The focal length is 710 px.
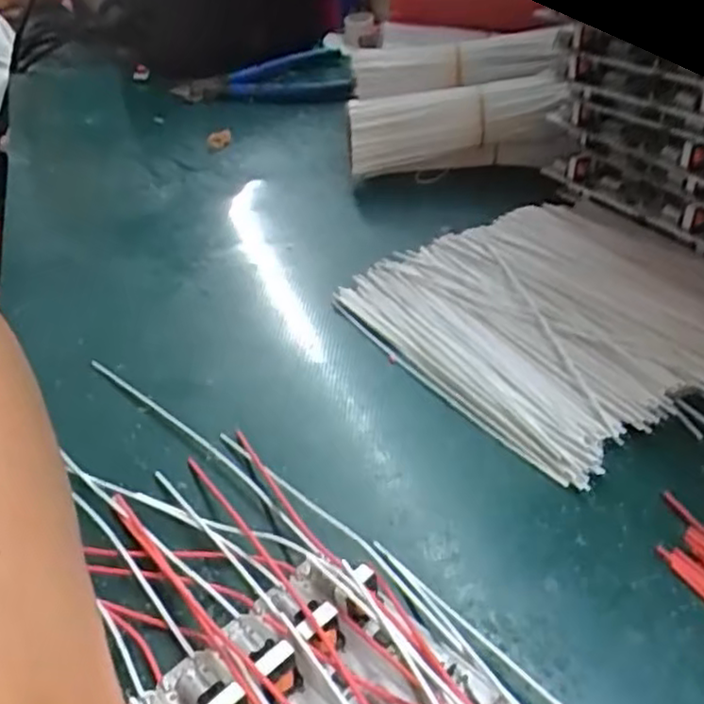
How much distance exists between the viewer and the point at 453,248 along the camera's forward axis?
33.0 centimetres

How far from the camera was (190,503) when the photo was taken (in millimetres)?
230

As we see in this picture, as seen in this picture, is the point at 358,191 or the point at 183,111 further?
the point at 183,111

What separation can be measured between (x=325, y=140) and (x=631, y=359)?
26.4 centimetres

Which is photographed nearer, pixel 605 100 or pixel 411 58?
pixel 605 100

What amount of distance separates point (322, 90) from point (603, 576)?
15.28 inches

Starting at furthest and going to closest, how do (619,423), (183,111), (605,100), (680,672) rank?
(183,111)
(605,100)
(619,423)
(680,672)

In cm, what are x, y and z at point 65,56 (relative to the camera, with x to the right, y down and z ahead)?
(-29.0, -30.0, 71.9)

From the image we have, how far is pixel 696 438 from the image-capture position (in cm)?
23.6

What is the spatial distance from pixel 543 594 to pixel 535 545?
16 mm

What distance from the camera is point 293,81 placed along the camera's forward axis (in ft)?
1.675

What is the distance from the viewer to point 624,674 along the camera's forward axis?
6.98 inches

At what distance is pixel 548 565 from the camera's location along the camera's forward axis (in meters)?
0.204

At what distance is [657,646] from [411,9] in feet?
1.187

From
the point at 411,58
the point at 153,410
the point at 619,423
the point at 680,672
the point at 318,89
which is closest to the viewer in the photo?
the point at 680,672

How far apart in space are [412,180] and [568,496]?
23.2 cm

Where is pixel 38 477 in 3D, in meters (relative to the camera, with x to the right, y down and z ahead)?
(-0.092, 0.037, 0.207)

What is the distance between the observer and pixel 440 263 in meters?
0.325

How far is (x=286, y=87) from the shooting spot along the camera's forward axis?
508 mm

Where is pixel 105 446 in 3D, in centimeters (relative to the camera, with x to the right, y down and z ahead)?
(-9.0, 3.4, 25.8)

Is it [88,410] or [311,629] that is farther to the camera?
[88,410]

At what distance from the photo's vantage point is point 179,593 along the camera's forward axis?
0.200 m

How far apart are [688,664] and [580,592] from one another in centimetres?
3.1
